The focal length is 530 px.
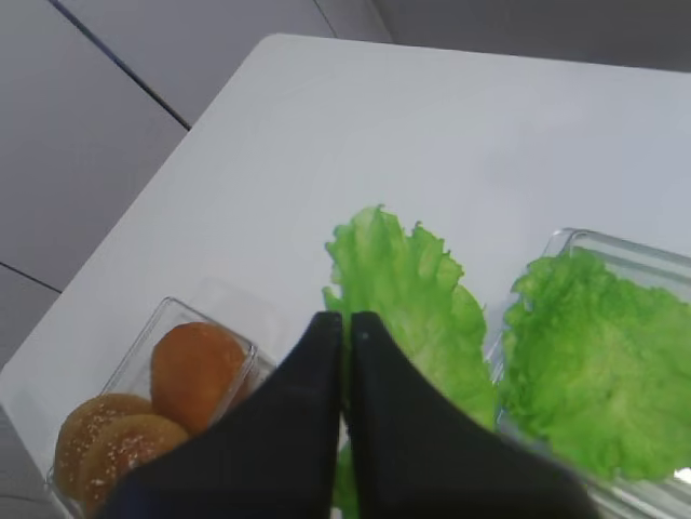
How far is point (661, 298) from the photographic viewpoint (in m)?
0.310

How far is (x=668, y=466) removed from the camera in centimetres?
27.3

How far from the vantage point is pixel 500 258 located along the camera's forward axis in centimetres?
41.3

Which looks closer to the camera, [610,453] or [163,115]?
[610,453]

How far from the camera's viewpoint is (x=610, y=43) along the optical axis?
82.4cm

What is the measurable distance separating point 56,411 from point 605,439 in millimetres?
542

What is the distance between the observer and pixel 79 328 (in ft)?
2.068

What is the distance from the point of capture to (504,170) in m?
0.454

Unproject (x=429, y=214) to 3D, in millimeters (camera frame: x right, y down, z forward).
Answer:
(72, -25, 469)

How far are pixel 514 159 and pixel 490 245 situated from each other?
0.280 feet

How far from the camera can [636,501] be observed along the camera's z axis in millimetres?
270

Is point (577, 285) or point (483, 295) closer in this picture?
point (577, 285)

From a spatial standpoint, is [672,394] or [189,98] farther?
[189,98]

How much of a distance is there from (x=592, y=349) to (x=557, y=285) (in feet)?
0.160

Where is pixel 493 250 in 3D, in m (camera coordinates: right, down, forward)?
(0.116, 0.006, 0.420)

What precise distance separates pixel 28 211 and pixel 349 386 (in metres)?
1.004

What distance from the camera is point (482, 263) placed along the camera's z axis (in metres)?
0.419

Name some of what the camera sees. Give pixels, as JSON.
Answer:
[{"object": "lettuce leaf", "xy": [406, 307]}]
